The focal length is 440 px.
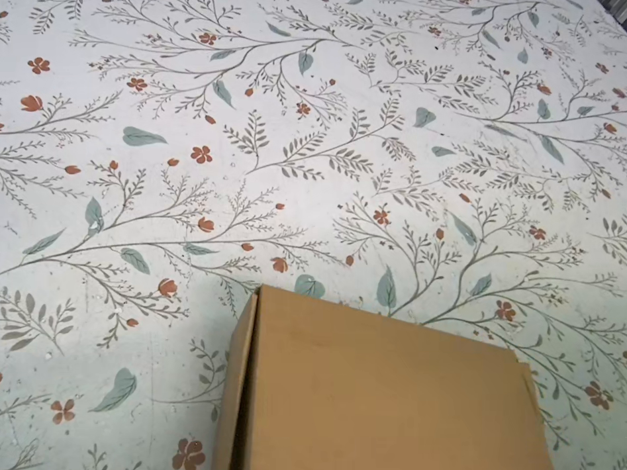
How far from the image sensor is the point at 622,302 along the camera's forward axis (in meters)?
0.395

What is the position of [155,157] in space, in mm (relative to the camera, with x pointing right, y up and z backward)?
(-115, 52, -314)

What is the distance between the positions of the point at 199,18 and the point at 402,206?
24.5cm

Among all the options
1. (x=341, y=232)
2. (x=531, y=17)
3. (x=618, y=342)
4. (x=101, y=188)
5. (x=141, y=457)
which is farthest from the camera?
(x=531, y=17)

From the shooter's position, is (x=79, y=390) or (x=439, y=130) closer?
(x=79, y=390)

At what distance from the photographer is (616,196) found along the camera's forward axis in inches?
18.69

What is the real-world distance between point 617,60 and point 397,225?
43.9 centimetres

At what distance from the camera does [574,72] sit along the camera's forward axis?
58.6cm

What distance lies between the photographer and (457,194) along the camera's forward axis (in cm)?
40.2

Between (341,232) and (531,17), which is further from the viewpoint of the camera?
(531,17)

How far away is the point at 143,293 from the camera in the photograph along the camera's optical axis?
0.254 m

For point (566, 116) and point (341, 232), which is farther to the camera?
point (566, 116)

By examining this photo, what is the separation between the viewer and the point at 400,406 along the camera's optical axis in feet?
0.673

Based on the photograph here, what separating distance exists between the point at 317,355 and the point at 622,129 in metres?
0.485

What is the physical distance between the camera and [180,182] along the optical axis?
1.015ft

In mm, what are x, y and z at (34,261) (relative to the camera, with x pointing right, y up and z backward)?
(-166, -14, -239)

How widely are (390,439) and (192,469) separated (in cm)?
10.0

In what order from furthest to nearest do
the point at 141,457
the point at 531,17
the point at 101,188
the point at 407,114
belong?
the point at 531,17 > the point at 407,114 > the point at 101,188 > the point at 141,457

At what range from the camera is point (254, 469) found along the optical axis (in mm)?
158

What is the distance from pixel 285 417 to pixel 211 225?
15.4cm

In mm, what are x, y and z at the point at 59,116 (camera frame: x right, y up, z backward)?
(-184, 81, -304)

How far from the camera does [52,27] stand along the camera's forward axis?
35.1cm

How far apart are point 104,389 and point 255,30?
1.122 feet
